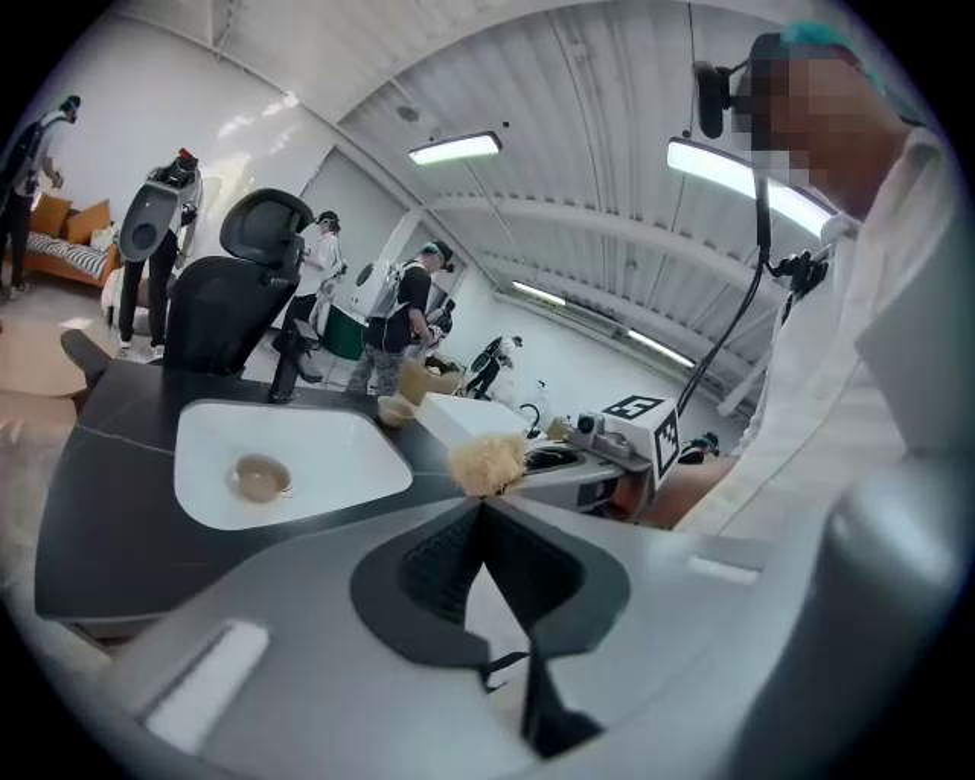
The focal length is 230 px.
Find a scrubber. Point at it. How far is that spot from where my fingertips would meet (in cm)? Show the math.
Where the fingertips would meet: pixel (497, 492), depth ≈ 11.0 cm
Scrubber: pixel (491, 462), depth ≈ 14.2 cm
Ahead = object depth − fingertip depth = 14.2 − 11.0 = 3.2 cm
Right of the fingertips ≈ -0.2 cm
Down from the fingertips ≈ -0.5 cm
Distance = √(ahead² + right² + down²) = √(3.2² + (-0.2)² + (-0.5)²) = 3.2 cm
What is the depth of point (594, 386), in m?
4.13
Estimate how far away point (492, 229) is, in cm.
314.8
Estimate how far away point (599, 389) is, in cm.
408.8
